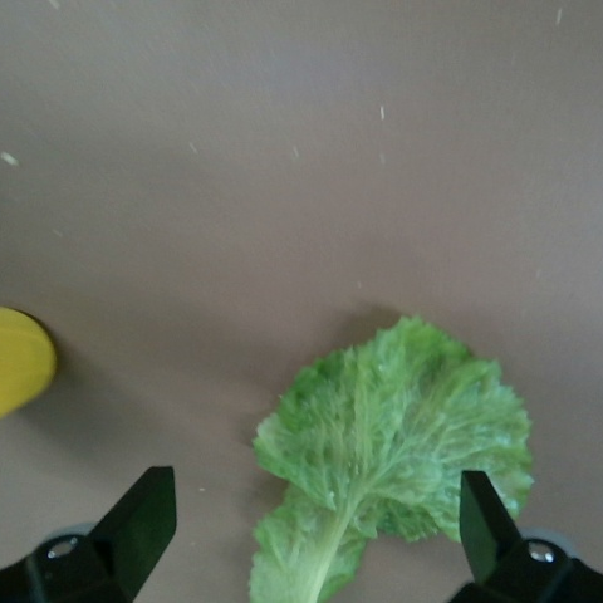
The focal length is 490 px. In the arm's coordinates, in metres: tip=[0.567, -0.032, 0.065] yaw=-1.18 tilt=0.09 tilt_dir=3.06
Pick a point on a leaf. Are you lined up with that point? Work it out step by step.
Leaf: pixel (387, 439)
Going straight down, the gripper lands at: (333, 408)
Error right in the image ≈ 0.025 m
Error up in the image ≈ -0.010 m
Image right, in the arm's axes = (cos(yaw), sin(yaw)) = (cos(-1.18), sin(-1.18)) = (0.381, -0.925)
Image up, in the arm's axes = (-sin(yaw), cos(yaw)) = (0.925, 0.381)
Move = error right × image right + error up × image up = 0.025 × (0.381, -0.925) + (-0.010) × (0.925, 0.381) = (0.000, -0.027) m
Target = tip + move = (0.567, -0.032) + (0.000, -0.027) = (0.567, -0.059) m
Length of the move = √(0.000² + (-0.027)²) = 0.027 m
Lined up (within 0.02 m)? 0.027 ≥ 0.02, so no
